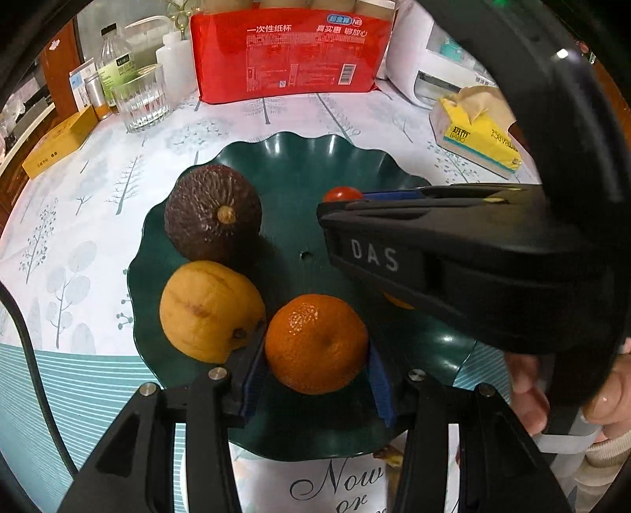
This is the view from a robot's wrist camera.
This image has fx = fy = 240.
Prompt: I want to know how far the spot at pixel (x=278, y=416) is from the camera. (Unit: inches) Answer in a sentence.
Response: The camera is separated from the spot at pixel (x=278, y=416) by 4.3 inches.

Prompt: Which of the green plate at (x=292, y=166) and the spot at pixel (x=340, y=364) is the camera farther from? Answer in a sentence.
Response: Checking the green plate at (x=292, y=166) against the spot at pixel (x=340, y=364), the farther from the camera turns out to be the green plate at (x=292, y=166).

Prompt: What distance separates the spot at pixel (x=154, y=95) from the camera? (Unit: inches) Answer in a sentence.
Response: The camera depth at the spot at pixel (x=154, y=95) is 8.6 inches.

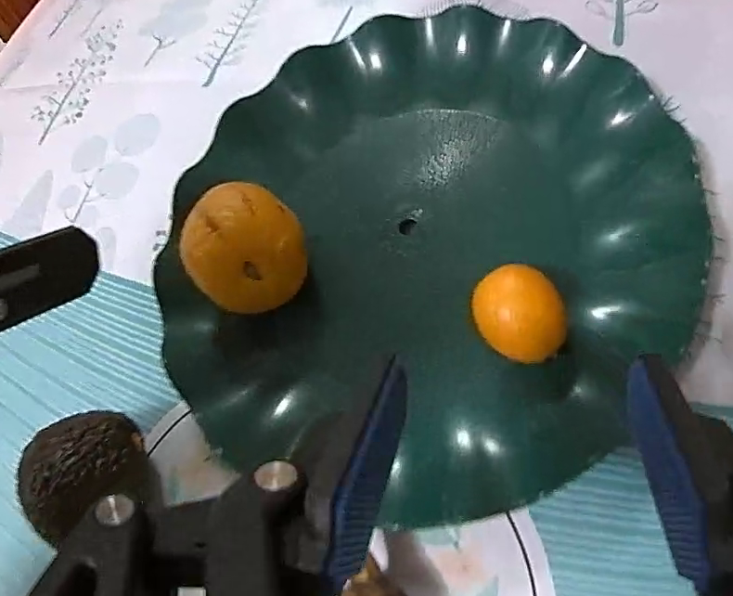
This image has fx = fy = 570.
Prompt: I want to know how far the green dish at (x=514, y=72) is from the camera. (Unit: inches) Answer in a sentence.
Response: The camera is separated from the green dish at (x=514, y=72) by 9.8 inches.

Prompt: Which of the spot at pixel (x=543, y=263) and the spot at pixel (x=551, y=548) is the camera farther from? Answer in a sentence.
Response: Checking the spot at pixel (x=543, y=263) against the spot at pixel (x=551, y=548), the farther from the camera turns out to be the spot at pixel (x=543, y=263).

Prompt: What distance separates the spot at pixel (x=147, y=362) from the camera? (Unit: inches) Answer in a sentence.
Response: The camera depth at the spot at pixel (x=147, y=362) is 10.8 inches.

